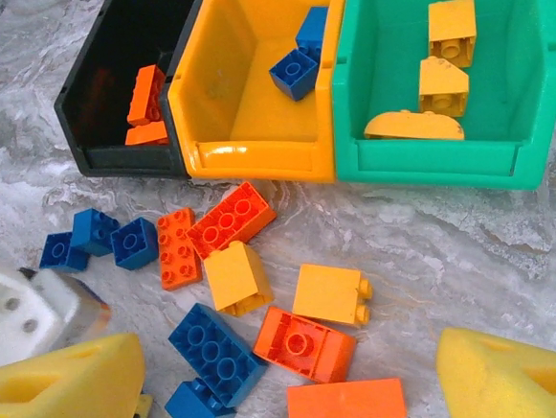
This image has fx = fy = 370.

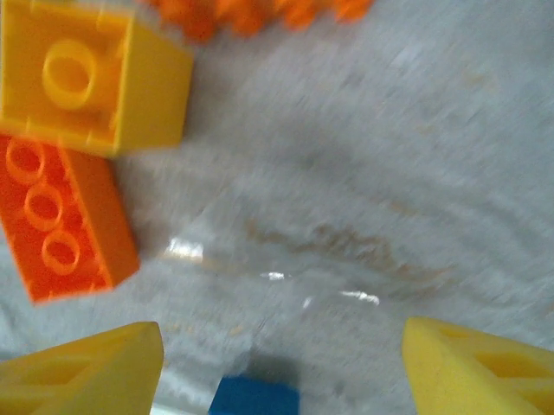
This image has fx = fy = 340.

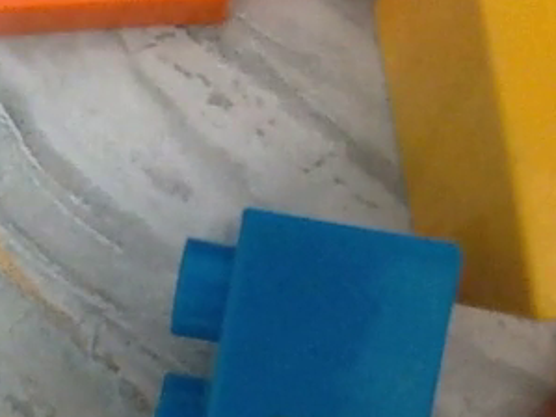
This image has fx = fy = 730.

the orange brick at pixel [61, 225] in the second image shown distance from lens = 4 inches.
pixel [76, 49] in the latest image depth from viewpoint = 4 inches.
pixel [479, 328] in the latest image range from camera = 4 inches.
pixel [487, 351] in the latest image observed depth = 4 inches.
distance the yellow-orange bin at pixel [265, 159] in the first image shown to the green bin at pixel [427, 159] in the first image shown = 4 inches.
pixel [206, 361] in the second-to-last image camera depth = 5 inches.
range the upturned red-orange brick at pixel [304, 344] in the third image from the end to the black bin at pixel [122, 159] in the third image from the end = 9 inches.
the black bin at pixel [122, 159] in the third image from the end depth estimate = 13 inches.
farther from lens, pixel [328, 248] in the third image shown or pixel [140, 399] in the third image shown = Pixel [140, 399] in the third image shown.
